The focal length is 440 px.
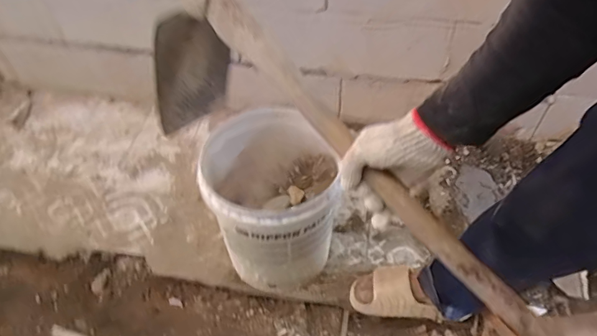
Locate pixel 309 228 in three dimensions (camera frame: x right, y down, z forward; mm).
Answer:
(22, 121, 890)

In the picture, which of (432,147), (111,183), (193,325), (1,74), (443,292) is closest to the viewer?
(432,147)

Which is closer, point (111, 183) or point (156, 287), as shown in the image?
point (156, 287)

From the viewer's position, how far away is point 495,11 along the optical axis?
106.4 centimetres

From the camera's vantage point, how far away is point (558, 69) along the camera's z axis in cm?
43.6

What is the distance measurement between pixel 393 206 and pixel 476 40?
2.437 ft

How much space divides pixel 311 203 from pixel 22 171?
1.020m

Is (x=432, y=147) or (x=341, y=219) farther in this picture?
(x=341, y=219)

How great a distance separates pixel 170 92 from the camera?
2.345ft

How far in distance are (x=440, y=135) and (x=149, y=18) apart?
3.565ft

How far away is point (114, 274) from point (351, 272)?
2.117 ft

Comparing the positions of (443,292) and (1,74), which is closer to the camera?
(443,292)

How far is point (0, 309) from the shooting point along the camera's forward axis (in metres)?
1.177

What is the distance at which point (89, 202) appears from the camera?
1.289 m

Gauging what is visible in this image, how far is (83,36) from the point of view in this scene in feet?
4.717

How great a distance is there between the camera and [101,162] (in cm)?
136.5

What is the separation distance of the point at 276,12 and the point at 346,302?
77.9cm

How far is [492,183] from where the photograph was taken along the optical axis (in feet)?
4.058

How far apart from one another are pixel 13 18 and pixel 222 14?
46.36 inches

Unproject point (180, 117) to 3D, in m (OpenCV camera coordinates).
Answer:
(-0.201, -0.085, 0.751)

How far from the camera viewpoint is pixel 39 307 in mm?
1181

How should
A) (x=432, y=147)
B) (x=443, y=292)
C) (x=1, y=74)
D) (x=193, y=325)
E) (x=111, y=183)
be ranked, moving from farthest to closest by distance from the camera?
(x=1, y=74) > (x=111, y=183) > (x=193, y=325) > (x=443, y=292) > (x=432, y=147)

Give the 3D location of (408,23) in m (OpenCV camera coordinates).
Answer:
(0.277, -0.363, 1.107)
